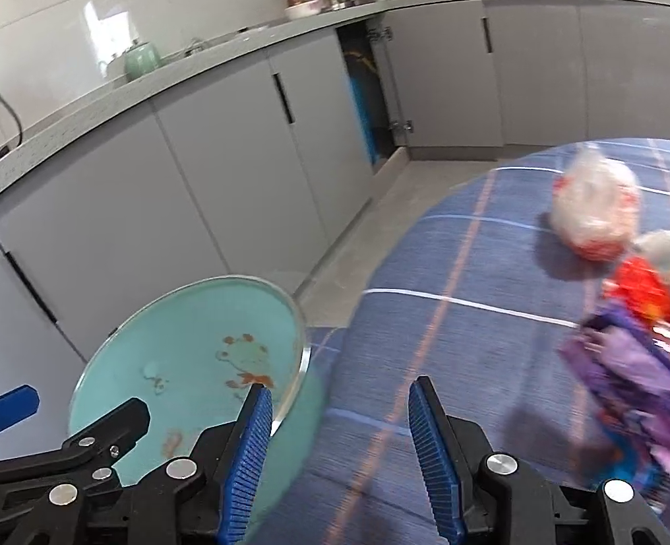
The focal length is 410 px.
Query: In this picture, how far from the camera is the point at (345, 128)?
[1] 3.08 m
[2] 4.68 m
[3] 2.02 m
[4] 1.33 m
Result: [4] 1.33 m
Query: Check whether the distance from the camera to the point at (68, 297) exceeds 1.1 m.
[1] No
[2] Yes
Result: [1] No
Query: The point at (462, 66) is how far from the camera?
[1] 0.98 m
[2] 1.48 m
Result: [2] 1.48 m
Query: dist the point at (422, 142) to the point at (68, 297)?
[1] 0.50 m
[2] 1.63 m
[3] 0.90 m
[4] 2.95 m
Result: [2] 1.63 m
Query: Could you check which is nearer to the camera, the point at (422, 142) or the point at (277, 272)?
[1] the point at (422, 142)
[2] the point at (277, 272)
Result: [2] the point at (277, 272)
Query: Estimate, in the real 3D scene, the distance from the point at (345, 128) to the point at (277, 272).
[1] 0.35 m
[2] 0.57 m
[3] 0.93 m
Result: [2] 0.57 m
